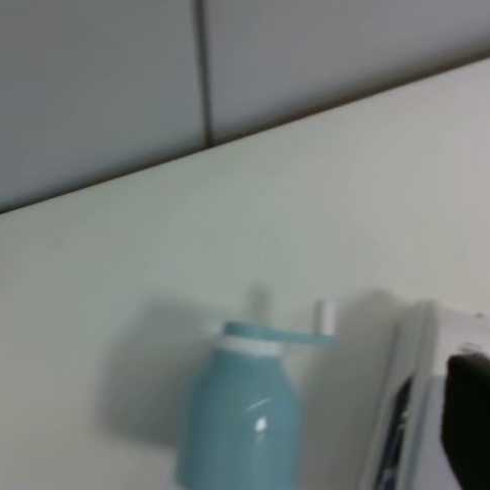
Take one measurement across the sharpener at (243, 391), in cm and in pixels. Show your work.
Real span ~ 5.6 cm
Endpoints: (195, 379), (300, 407)
Span in pixels = sqrt((300 - 195)**2 + (407 - 379)**2) = 109 px
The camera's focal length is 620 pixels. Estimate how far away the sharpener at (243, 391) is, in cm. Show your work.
Distance from the camera = focal length * real span / span in pixels = 620 * 5.6 / 109 = 31.9 cm
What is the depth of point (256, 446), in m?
0.29
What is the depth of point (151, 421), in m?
0.39
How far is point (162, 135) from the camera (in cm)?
37.7
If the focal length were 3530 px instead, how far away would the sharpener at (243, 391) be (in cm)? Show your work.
Distance from the camera = focal length * real span / span in pixels = 3530 * 5.6 / 109 = 181.4 cm
